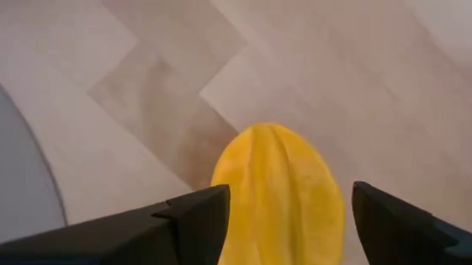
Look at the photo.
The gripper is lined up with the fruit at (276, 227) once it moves zero centimetres to the left and two centimetres down.
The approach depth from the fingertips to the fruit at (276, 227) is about one centimetre.
